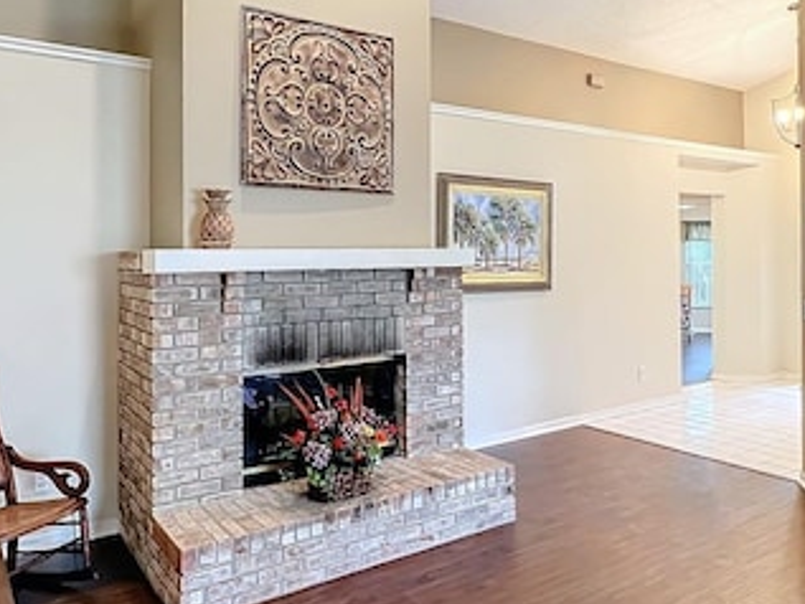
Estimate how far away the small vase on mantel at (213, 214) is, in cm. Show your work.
Opposite edges: (216, 188), (215, 248)
Actual size ~ 30.5 cm
Apparent size = sqrt((216 - 215)**2 + (248 - 188)**2) = 60 px
Focal length ~ 690 px
Depth = focal length * actual size / apparent size = 690 * 30.5 / 60 = 350.8 cm
